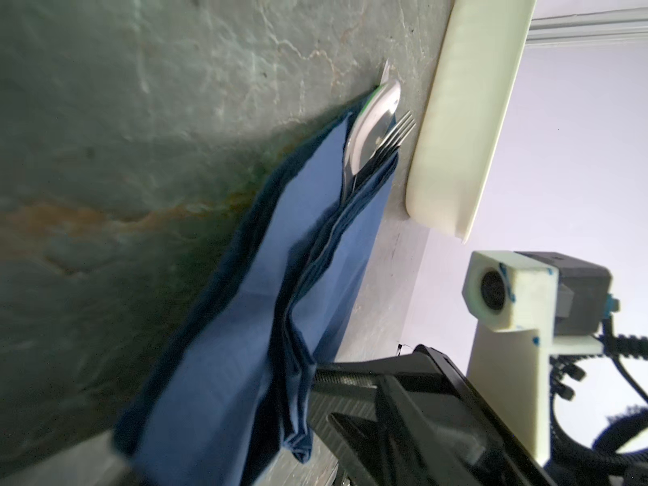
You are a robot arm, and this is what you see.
**Is the gripper to the left or right of the utensils @ x=371, y=139 in the image?**
Left

**So in this frame, is the gripper off to the left or the right of the spoon @ x=374, y=113?**
Left

